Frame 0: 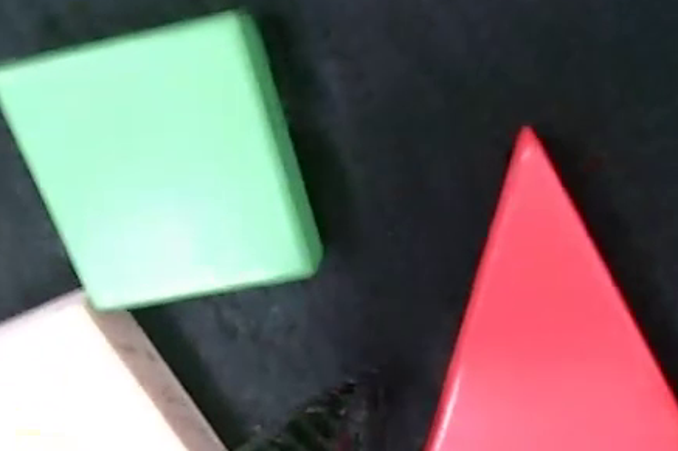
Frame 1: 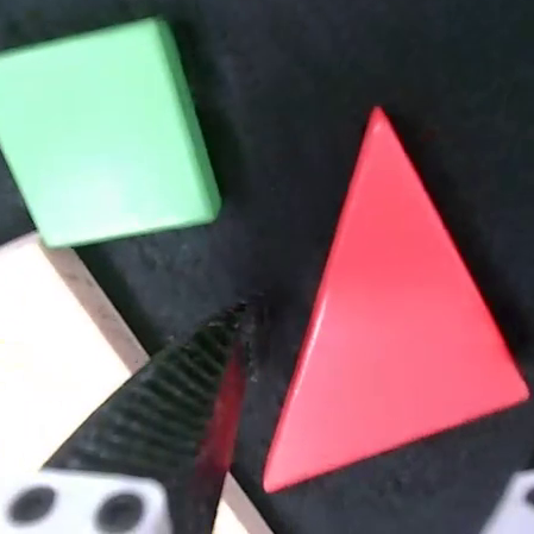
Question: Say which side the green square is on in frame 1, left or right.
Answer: left

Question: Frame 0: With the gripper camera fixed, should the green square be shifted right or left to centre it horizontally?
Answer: right

